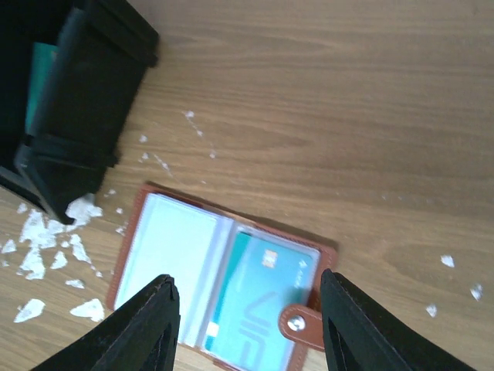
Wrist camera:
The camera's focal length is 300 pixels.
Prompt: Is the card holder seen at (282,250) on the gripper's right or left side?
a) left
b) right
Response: b)

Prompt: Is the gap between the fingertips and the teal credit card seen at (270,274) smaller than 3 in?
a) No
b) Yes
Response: a)

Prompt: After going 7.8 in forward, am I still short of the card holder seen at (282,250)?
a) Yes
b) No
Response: b)

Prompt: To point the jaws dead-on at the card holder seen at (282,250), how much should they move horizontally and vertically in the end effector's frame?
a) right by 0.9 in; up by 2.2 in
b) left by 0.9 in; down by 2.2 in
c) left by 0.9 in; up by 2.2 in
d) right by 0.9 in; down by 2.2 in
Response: d)

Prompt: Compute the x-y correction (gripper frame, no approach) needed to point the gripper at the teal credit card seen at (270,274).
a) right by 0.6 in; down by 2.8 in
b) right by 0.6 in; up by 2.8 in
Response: a)

